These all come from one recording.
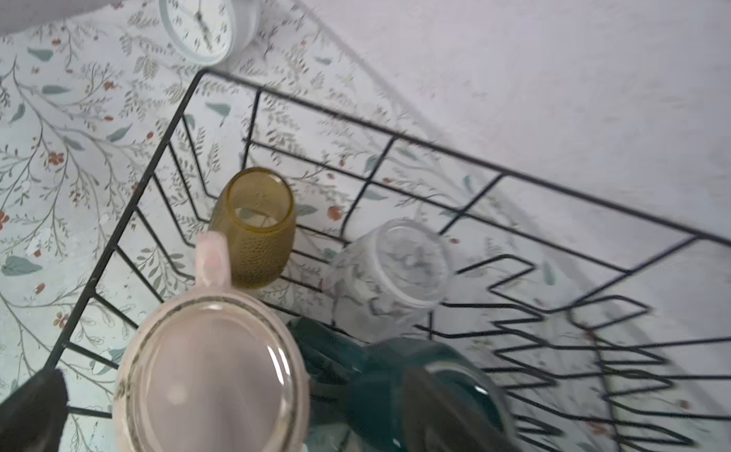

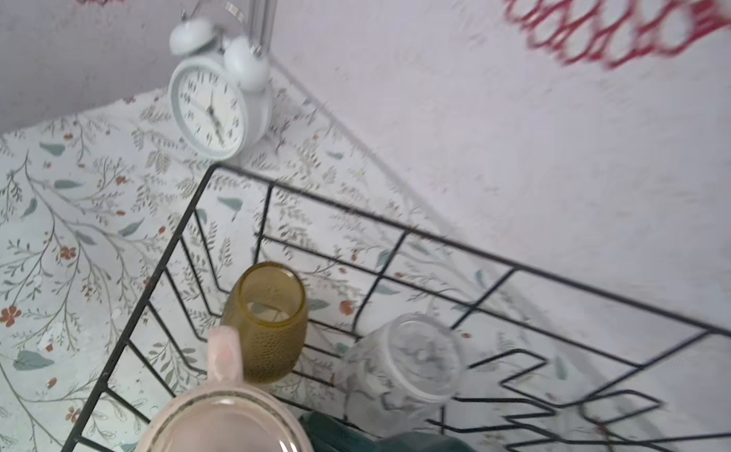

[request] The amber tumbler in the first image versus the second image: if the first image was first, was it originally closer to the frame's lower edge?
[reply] No.
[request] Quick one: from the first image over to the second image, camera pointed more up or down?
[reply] Up.
